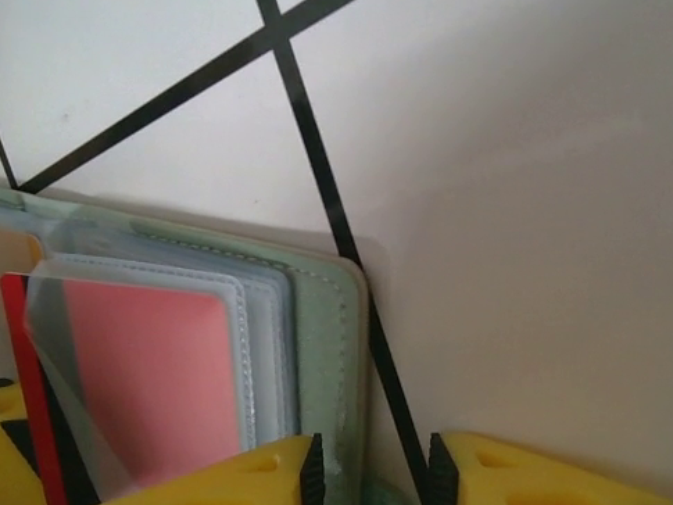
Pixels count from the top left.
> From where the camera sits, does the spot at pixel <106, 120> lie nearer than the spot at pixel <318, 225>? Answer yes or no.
No
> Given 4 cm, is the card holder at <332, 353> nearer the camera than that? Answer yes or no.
No
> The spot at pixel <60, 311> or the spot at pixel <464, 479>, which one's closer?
The spot at pixel <464, 479>
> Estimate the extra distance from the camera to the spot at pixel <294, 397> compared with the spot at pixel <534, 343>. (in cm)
~2.0 cm
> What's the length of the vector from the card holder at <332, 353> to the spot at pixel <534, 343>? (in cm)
~3.3 cm
